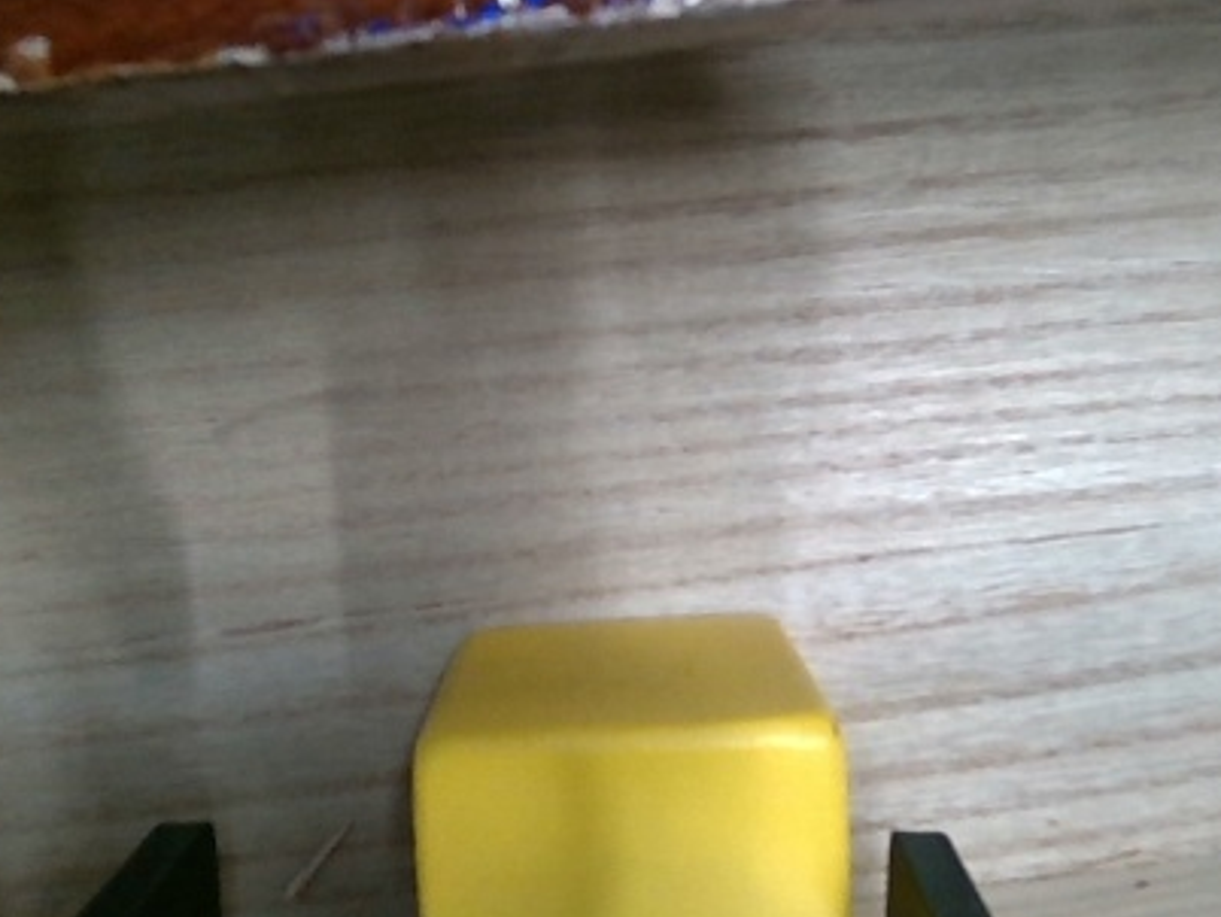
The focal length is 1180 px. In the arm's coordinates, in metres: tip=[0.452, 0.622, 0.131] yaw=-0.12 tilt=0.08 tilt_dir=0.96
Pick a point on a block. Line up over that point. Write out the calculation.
Block: at (630, 872)
Going straight down, the gripper lands at: (565, 863)
Gap right in the picture ≈ 0.009 m
Gap up in the picture ≈ 0.010 m
Picture right, in the arm's axes = (cos(yaw), sin(yaw)) = (cos(-0.12), sin(-0.12)) = (0.993, -0.120)
Picture up, in the arm's axes = (-sin(yaw), cos(yaw)) = (0.120, 0.993)
Move = gap right * picture right + gap up * picture up = 0.009 * (0.993, -0.120) + 0.010 * (0.120, 0.993) = (0.010, 0.009) m
Goal = tip + move = (0.452, 0.622) + (0.010, 0.009) = (0.462, 0.631) m
Length of the move = sqrt(0.010^2 + 0.009^2) = 0.013 m
Already lined up (within 0.02 m)? 0.013 < 0.02, so yes
